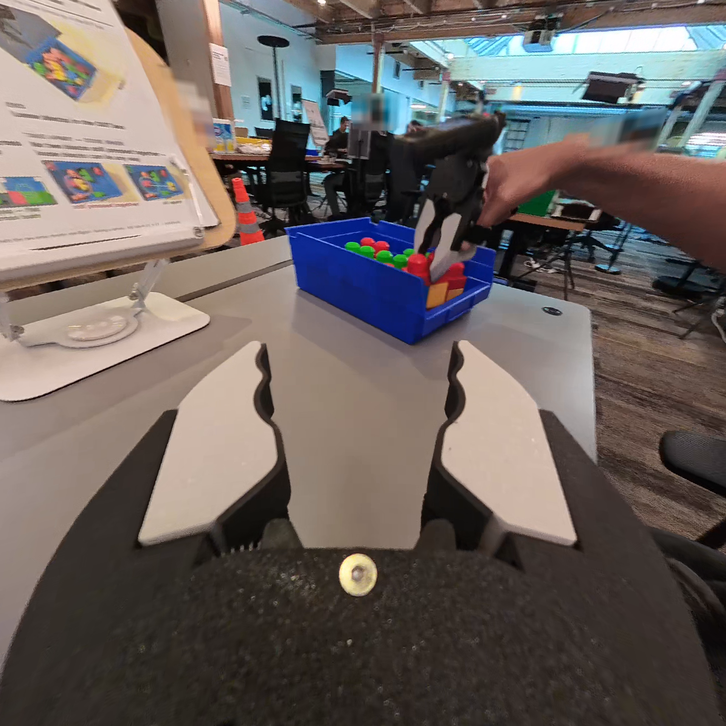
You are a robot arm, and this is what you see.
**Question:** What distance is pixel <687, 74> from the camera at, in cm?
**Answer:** Approximately 466.6 cm.

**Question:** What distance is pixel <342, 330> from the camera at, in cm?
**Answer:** Approximately 45.4 cm.

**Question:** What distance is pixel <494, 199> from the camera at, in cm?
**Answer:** Approximately 35.9 cm.

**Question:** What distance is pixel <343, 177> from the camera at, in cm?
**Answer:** Approximately 359.7 cm.

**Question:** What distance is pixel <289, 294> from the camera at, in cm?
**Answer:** Approximately 54.0 cm.

